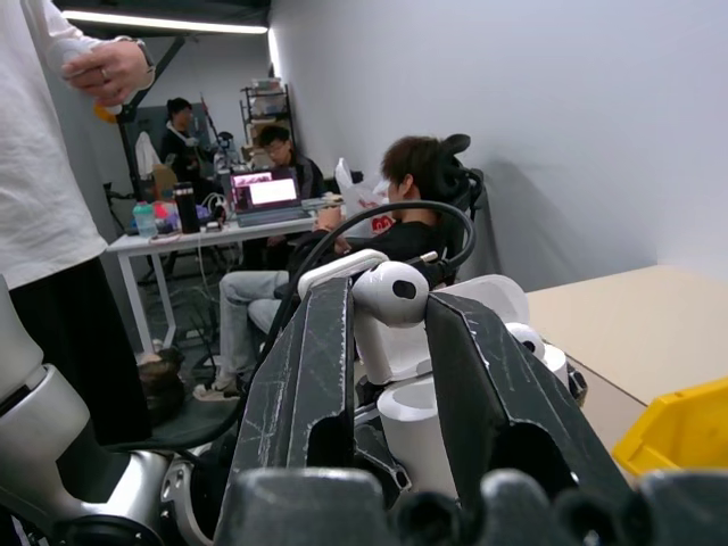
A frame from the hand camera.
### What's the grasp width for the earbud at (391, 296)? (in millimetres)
16 millimetres

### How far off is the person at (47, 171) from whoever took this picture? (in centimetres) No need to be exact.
78 centimetres

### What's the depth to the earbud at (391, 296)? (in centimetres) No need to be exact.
10 centimetres

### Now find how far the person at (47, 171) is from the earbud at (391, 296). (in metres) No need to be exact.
0.89 metres

